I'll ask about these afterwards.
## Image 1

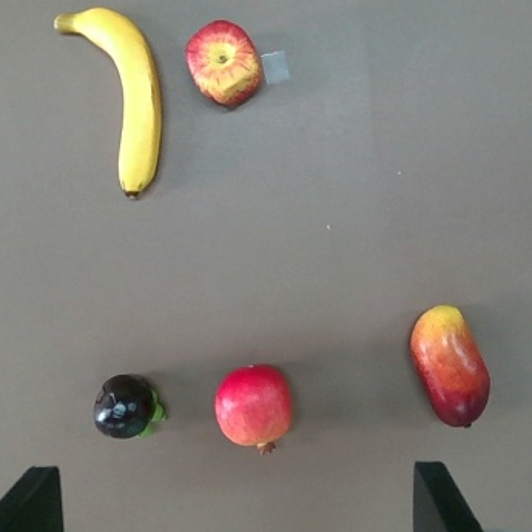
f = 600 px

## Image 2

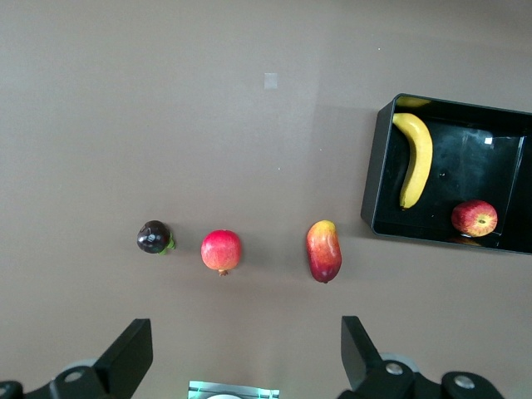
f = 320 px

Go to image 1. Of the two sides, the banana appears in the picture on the left.
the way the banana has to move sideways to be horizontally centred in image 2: left.
